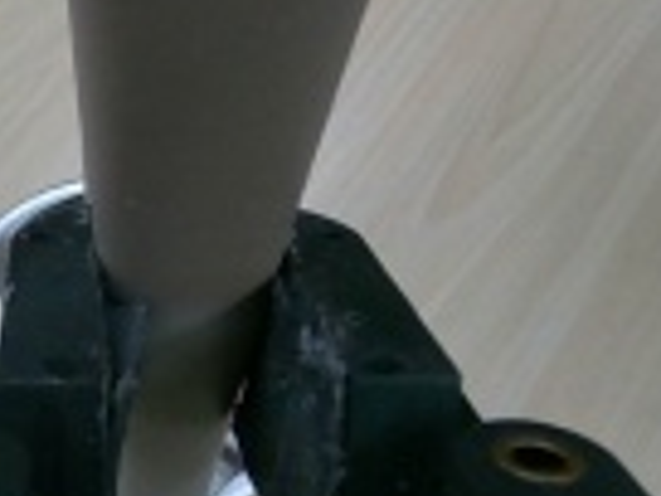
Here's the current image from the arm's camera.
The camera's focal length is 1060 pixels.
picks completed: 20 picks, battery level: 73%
Query: So how far away from us is the spot at pixel column 439, row 464 in this picture? No need to be exact.
Result: 3 inches
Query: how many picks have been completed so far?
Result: 20 picks have been completed.
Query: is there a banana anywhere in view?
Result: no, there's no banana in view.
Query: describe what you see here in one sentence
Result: a blurry close-up of a dark gripper around a smooth grey-beige object that narrows toward the bottom, with a light wood-grain surface behind it.
Query: How far apart, point to point, are the point seen at column 206, row 124 and the spot at pixel column 430, row 269? No need to be exact.
Result: 15 inches
Query: What's the camera depth reading for the point seen at column 206, row 124? No need to be exact.
Result: 3 inches
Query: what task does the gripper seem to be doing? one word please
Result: grasping
